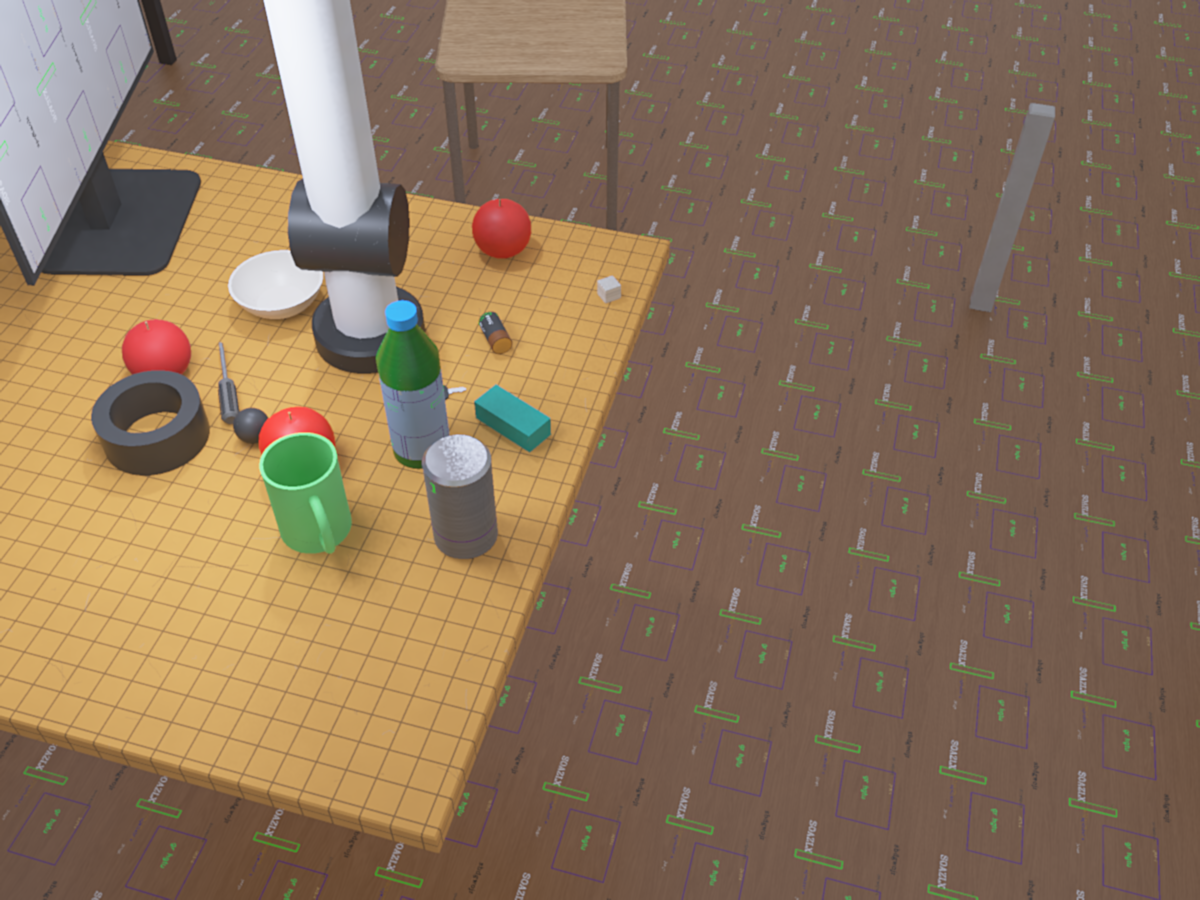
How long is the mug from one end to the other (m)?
Measured along its longest side, the mug is about 0.12m.
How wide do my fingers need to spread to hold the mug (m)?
The width of the mug is 0.07m.
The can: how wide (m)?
Edge to edge, the can spans 0.06m.
